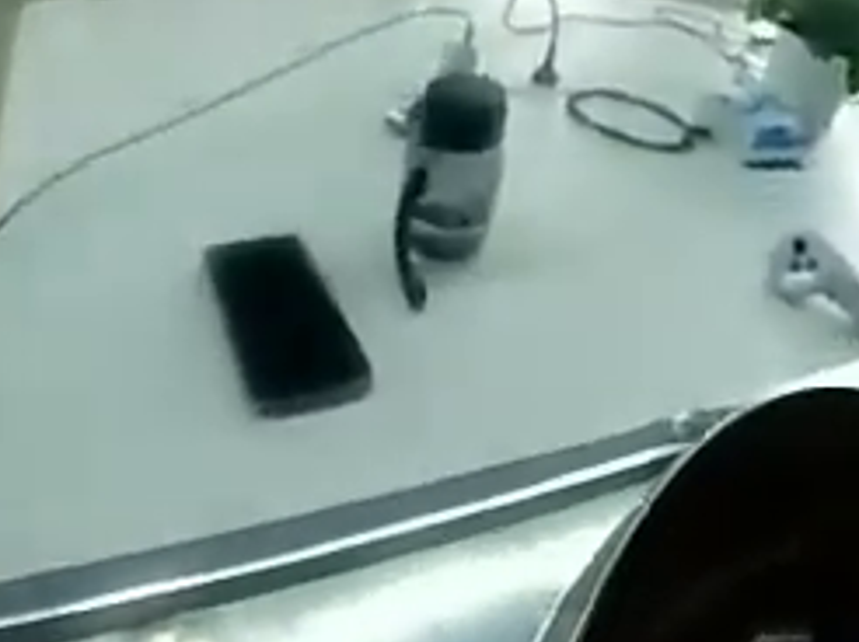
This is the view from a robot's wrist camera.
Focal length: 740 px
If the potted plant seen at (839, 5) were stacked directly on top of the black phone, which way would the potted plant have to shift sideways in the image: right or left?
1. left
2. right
1. left
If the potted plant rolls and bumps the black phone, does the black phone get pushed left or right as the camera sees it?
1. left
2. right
1. left
